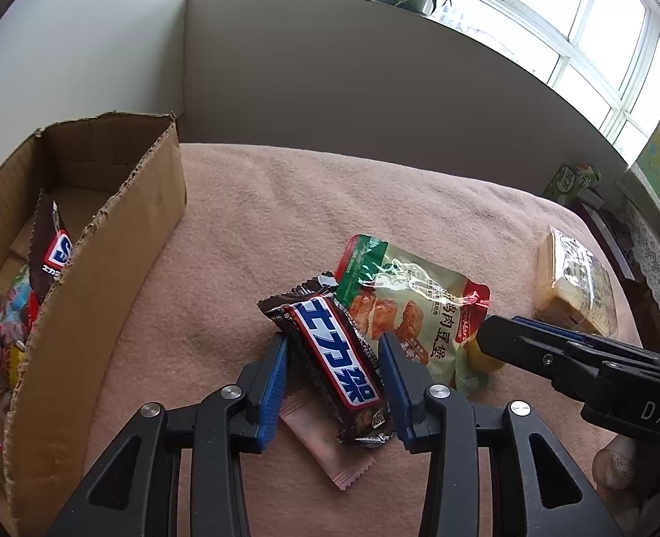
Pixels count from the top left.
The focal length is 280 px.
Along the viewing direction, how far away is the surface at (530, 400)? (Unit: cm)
The surface at (530, 400) sits about 13.2 cm away.

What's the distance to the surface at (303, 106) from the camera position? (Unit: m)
That's 0.554 m.

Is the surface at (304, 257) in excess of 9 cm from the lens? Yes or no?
Yes.

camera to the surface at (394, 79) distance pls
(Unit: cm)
Around 49.9 cm.

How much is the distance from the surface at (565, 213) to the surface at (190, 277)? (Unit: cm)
roughly 47.2 cm

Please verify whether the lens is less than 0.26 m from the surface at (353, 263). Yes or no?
Yes.

